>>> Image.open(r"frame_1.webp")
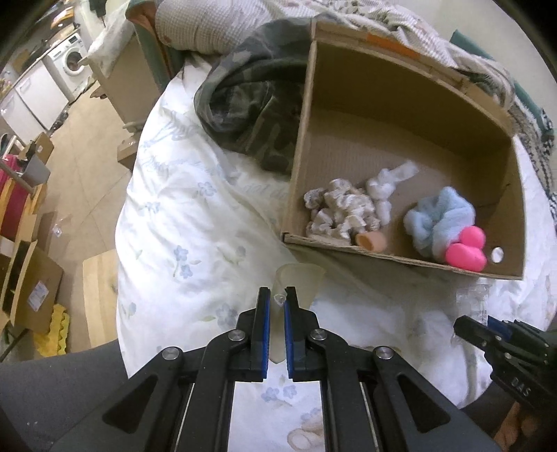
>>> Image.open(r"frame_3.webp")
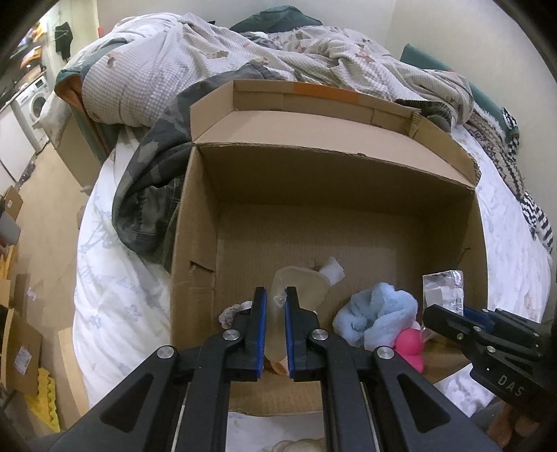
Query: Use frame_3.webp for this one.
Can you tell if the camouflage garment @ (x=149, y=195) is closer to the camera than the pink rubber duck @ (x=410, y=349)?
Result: no
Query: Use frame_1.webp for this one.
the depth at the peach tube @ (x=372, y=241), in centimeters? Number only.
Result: 17.3
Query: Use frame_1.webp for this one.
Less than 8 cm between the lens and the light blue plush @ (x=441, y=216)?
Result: no
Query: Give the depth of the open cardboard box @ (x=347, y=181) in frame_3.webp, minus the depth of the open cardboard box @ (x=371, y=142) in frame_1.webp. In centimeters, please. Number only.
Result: -4.5
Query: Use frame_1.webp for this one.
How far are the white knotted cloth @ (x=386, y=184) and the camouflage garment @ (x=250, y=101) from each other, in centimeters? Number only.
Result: 17.4
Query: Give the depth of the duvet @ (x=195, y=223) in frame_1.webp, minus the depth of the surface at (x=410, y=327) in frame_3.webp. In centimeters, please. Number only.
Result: 5.8
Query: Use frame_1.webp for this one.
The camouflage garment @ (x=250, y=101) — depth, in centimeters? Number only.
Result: 20.9
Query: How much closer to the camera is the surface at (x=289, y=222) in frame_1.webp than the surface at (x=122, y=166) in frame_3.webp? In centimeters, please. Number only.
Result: 17.8
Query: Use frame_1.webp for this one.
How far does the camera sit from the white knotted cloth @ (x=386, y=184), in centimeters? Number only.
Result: 19.1
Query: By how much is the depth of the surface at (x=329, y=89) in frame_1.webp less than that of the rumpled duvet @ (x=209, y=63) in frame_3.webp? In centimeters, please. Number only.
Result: 10.5
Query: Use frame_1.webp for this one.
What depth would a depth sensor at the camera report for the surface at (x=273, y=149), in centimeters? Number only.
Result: 22.2
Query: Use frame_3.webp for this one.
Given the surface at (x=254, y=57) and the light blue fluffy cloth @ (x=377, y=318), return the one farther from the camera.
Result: surface at (x=254, y=57)
